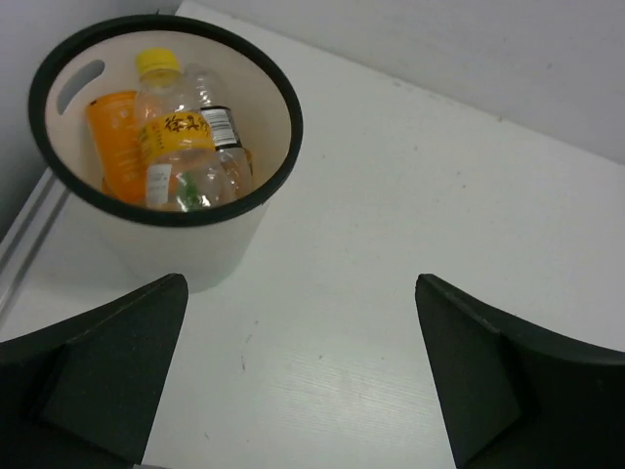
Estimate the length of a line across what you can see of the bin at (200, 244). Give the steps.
True span ≈ 19.0 cm
Edge pixels: (38, 69), (267, 201)
Span in pixels = sqrt((267 - 38)^2 + (201 - 69)^2) = 264 px
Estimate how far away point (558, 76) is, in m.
0.697
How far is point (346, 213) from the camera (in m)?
0.582
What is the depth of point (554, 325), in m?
0.599
